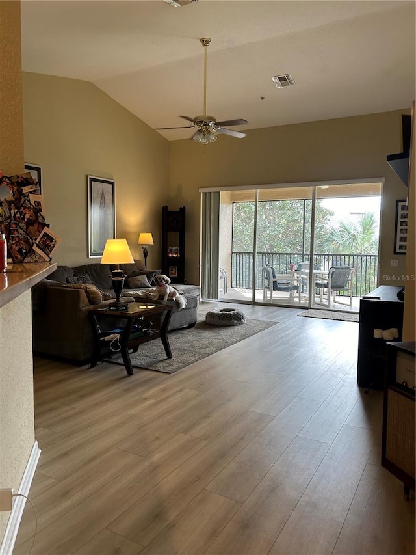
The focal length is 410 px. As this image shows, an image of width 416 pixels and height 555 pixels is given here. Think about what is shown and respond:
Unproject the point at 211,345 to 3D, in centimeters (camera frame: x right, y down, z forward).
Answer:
(4, 81, 484)

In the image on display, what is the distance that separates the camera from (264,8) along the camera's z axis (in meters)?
4.34

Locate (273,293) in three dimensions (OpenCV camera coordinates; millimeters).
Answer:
(1308, 325, 8195)

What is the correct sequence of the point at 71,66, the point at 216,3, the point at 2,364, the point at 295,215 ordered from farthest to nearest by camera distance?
the point at 295,215, the point at 71,66, the point at 216,3, the point at 2,364

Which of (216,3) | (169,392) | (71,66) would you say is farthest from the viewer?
(71,66)

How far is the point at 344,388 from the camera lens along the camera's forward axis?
3480 mm

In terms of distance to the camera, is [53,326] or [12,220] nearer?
[12,220]

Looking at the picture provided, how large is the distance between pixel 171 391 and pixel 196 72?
4844 mm

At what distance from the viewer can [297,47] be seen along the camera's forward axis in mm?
5207

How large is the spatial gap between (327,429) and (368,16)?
435 cm

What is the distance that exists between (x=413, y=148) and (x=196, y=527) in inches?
96.7

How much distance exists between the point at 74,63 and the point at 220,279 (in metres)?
4.75

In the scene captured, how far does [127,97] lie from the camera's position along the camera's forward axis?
7141 millimetres

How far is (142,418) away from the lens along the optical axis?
2865 mm

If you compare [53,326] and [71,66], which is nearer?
[53,326]

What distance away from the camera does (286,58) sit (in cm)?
549

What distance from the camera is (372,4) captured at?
4.27 metres

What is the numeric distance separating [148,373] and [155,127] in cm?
590

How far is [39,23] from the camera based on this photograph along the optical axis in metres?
4.27

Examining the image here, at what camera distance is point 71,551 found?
165cm

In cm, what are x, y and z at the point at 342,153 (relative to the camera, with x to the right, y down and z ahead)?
(233, -213, 707)

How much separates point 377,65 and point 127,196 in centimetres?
458

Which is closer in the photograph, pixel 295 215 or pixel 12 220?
pixel 12 220
